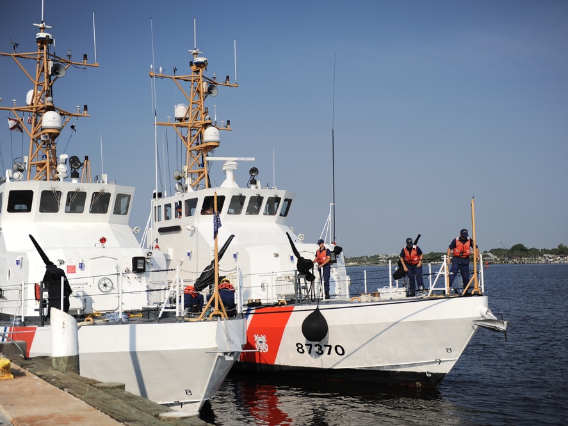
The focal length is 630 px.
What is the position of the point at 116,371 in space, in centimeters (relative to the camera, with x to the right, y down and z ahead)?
(-284, 269, 1074)

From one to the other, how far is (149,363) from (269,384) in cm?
529

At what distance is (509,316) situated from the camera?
29539 mm

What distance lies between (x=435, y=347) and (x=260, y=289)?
5.33m

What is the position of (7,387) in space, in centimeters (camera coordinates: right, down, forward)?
(-335, 212, 769)

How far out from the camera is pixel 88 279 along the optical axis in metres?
13.9

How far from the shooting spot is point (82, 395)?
7130mm

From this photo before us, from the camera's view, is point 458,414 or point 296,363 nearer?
point 458,414

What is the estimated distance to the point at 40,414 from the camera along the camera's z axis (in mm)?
6293

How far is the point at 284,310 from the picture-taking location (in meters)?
15.0

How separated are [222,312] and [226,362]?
2.91 ft

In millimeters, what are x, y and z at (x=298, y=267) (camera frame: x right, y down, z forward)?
(342, 1317, 15215)

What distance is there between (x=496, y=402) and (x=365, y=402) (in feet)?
9.10

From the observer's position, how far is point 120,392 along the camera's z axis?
25.4 feet

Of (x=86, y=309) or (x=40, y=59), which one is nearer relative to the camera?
(x=86, y=309)

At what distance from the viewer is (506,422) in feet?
38.2

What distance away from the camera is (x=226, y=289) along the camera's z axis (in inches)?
485

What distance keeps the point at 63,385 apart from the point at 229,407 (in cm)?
617

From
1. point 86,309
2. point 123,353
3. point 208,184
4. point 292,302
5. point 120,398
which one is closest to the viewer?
point 120,398

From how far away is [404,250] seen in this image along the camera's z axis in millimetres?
14972

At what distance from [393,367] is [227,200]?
758cm

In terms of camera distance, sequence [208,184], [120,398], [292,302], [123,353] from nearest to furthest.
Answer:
1. [120,398]
2. [123,353]
3. [292,302]
4. [208,184]

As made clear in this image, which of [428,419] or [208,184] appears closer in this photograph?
[428,419]
